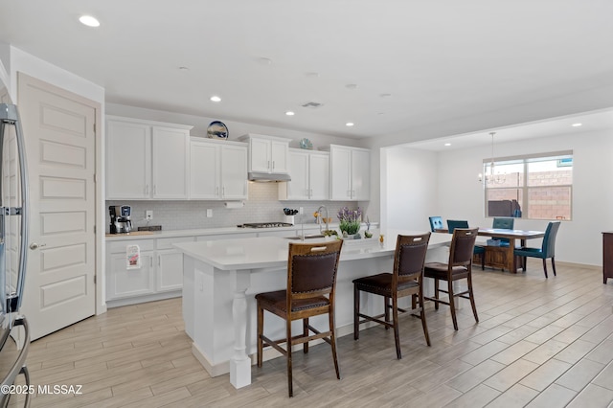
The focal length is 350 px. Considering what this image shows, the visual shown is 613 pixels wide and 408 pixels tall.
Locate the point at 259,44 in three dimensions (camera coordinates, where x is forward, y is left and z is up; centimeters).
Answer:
(306, 41, 139)

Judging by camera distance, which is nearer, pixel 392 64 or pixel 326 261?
pixel 326 261

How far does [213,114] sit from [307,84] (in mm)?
1987

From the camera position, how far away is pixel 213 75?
3.79 m

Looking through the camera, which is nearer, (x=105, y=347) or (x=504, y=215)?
(x=105, y=347)

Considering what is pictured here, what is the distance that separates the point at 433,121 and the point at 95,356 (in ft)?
18.1

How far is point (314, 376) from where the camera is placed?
2.62 m

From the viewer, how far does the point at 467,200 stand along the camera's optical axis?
9.01 meters

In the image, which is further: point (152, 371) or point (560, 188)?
point (560, 188)

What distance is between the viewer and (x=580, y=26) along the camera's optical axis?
274 centimetres

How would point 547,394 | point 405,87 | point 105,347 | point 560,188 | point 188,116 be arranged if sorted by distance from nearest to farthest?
point 547,394, point 105,347, point 405,87, point 188,116, point 560,188

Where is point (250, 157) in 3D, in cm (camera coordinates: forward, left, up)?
(570, 91, 75)

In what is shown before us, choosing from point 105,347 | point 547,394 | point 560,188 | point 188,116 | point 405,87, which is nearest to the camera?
point 547,394

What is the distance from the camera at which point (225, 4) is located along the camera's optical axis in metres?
2.45

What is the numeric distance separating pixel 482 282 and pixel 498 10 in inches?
176

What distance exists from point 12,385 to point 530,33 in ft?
12.5

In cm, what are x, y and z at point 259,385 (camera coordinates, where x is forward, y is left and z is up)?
(250, 34, -129)

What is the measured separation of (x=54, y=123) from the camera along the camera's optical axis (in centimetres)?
353

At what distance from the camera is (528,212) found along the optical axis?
7988mm

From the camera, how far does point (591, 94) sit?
413 cm

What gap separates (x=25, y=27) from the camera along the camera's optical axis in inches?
109

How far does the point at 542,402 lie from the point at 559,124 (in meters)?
5.70

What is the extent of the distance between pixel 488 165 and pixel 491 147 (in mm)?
428
